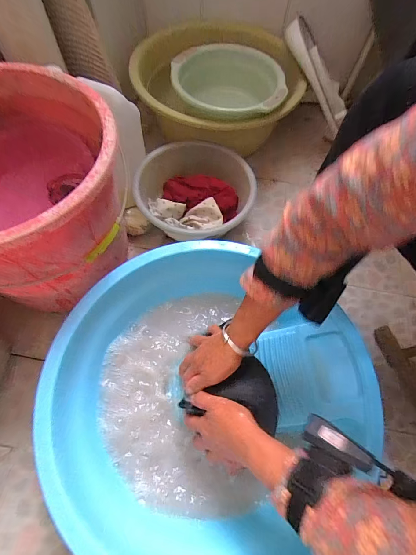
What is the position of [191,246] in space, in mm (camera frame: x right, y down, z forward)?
(-31, -57, 519)

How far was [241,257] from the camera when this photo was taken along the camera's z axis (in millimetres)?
531

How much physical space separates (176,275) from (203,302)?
87 millimetres

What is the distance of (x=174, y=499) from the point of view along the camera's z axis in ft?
1.43

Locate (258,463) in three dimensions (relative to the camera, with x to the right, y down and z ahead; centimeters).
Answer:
(5.7, 21.0, 32.0)

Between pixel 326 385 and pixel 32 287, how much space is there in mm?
500

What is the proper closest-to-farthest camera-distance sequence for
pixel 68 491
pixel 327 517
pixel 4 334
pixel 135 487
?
1. pixel 327 517
2. pixel 68 491
3. pixel 135 487
4. pixel 4 334

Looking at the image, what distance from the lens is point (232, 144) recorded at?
731 mm

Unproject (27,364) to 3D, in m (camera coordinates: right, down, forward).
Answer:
(-0.371, 0.178, 0.583)

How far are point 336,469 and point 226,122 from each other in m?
0.67

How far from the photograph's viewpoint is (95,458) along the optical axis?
1.446 feet

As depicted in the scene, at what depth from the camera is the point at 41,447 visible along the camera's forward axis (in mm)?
387

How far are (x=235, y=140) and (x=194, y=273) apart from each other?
0.39 metres

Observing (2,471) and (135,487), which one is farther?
(2,471)

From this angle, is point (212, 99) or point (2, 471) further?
point (212, 99)

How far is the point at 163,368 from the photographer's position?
0.53 metres

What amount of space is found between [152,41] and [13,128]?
0.74 m

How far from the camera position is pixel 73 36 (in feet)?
2.15

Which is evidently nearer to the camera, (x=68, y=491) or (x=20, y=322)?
(x=68, y=491)

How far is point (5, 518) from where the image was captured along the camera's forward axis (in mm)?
468

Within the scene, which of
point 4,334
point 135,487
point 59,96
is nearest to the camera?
point 135,487

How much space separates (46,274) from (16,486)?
375 millimetres

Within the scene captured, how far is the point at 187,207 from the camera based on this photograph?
27.65 inches
